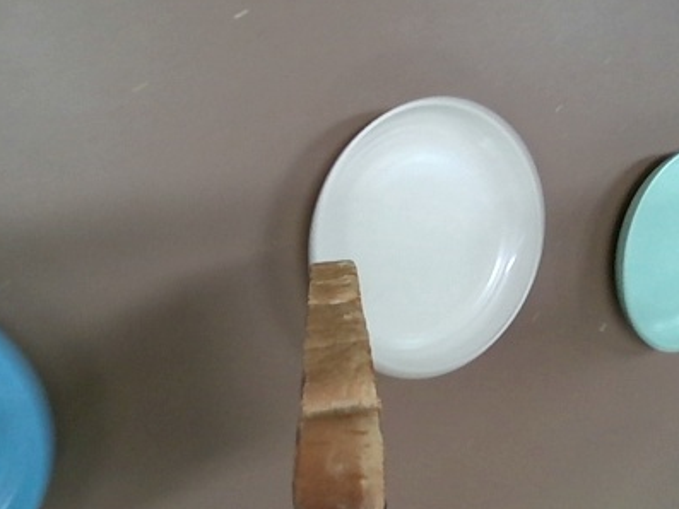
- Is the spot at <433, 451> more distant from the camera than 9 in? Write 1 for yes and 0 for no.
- 1
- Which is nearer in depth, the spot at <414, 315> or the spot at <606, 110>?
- The spot at <414, 315>
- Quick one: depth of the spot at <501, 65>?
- Around 20.0 in
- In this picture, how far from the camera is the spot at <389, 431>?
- Around 20.0 in
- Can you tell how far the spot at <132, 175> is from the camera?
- Around 15.6 in
